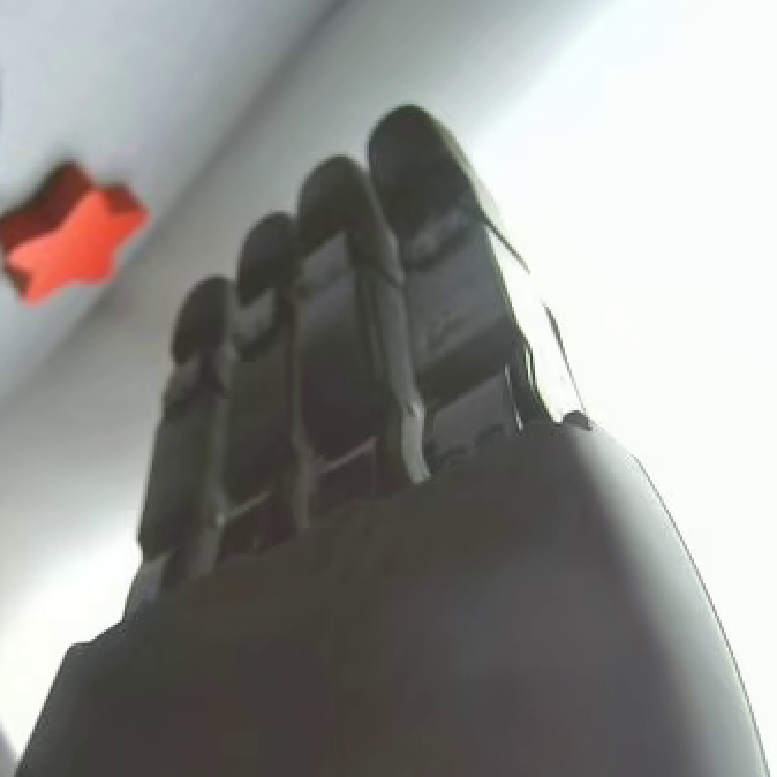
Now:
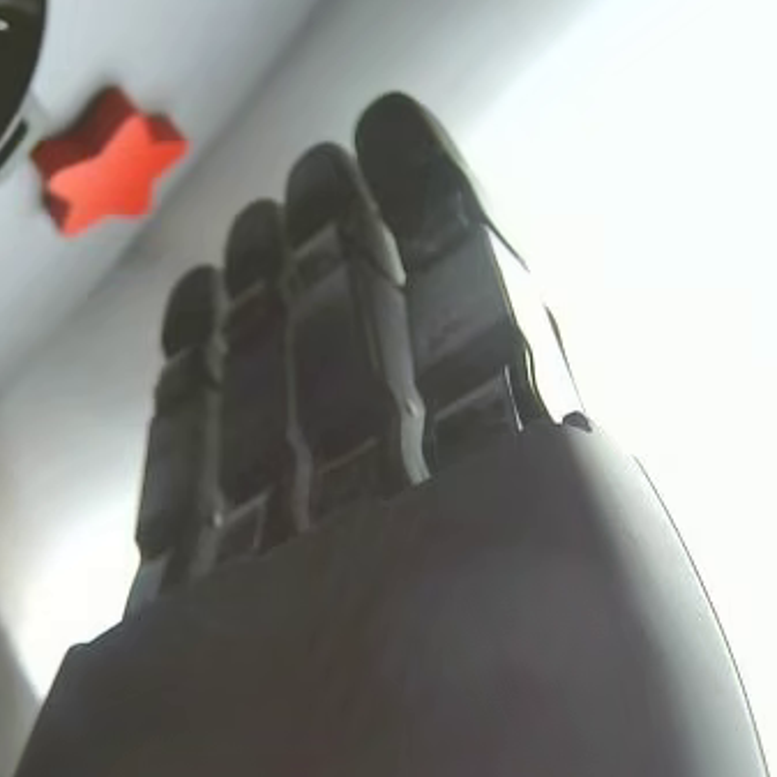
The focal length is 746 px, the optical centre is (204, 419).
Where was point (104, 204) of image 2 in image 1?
[66, 272]
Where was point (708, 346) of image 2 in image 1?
[662, 411]
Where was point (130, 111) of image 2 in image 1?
[88, 186]
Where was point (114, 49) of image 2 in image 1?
[68, 131]
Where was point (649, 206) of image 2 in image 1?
[600, 274]
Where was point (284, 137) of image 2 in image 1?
[244, 202]
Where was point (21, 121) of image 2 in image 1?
out of view
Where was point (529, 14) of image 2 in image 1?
[479, 89]
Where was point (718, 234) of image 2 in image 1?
[667, 302]
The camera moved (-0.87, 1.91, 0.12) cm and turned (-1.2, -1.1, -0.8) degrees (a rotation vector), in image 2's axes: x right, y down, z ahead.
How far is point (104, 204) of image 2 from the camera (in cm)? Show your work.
Match in image 1: (66, 272)
Lens distortion: small
With the camera's turn undone = (66, 272) rotated by (1.2, 1.1, 0.8) degrees = (82, 254)
Disparity in y = 254 - 204 = 50 px
Pixels from centre = 254 - 419 = -165 px
Depth = (focal length * move down - pixels from centre * move ahead) / disparity = (746 * 1.91 - (-165) * 0.12) / 50 = (1424.86 - (-19.8)) / 50 = 1444.66 / 50 = 28.9 cm
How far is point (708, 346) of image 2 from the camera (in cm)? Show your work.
Match in image 1: (662, 411)
Lens distortion: small
With the camera's turn undone = (662, 411) rotated by (1.2, 1.1, 0.8) degrees = (682, 402)
Disparity in y = 402 - 346 = 56 px
Pixels from centre = 402 - 419 = -17 px
Depth = (focal length * move down - pixels from centre * move ahead) / disparity = (746 * 1.91 - (-17) * 0.12) / 56 = (1424.86 - (-2.04)) / 56 = 1426.9 / 56 = 25.5 cm
